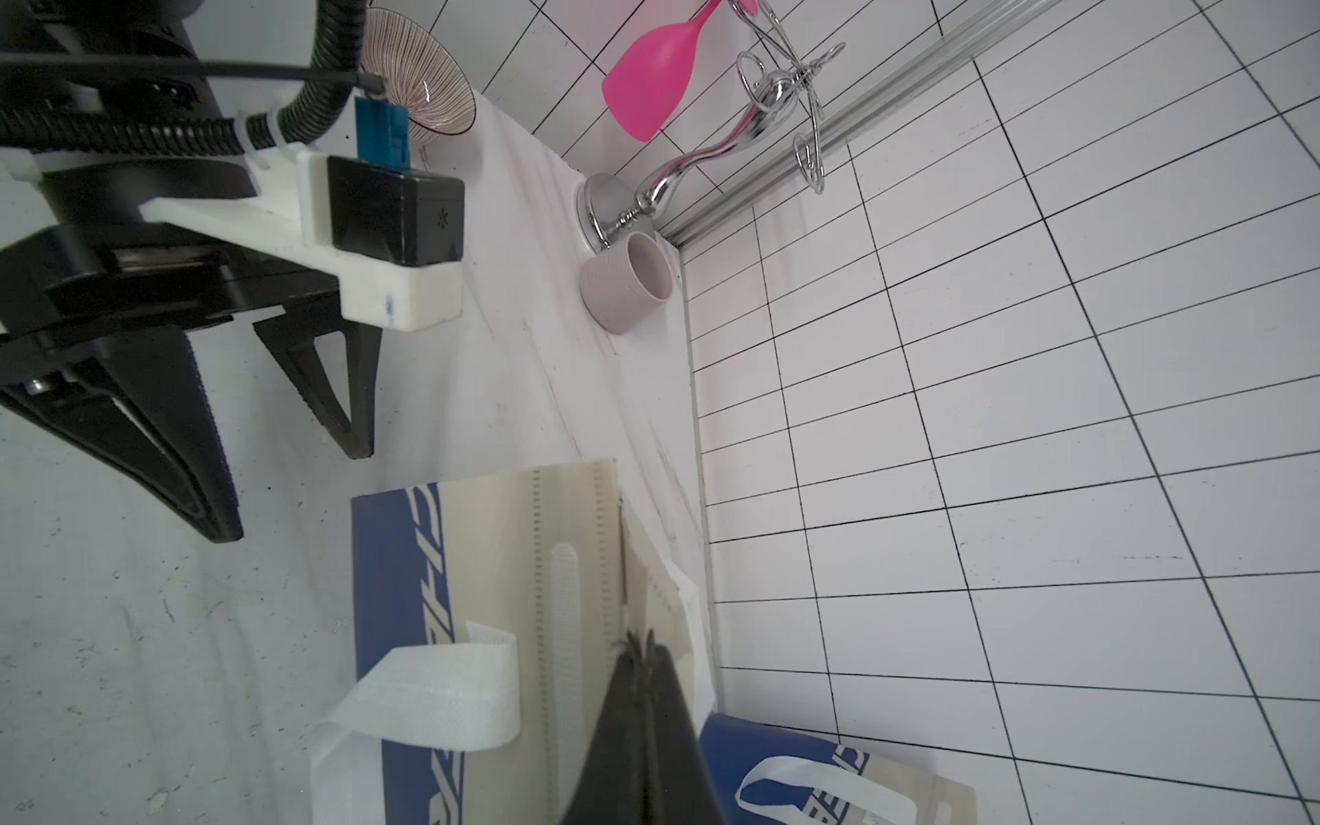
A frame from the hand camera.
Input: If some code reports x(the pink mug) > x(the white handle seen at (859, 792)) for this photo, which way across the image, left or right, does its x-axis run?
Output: left
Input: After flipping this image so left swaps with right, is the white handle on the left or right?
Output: left
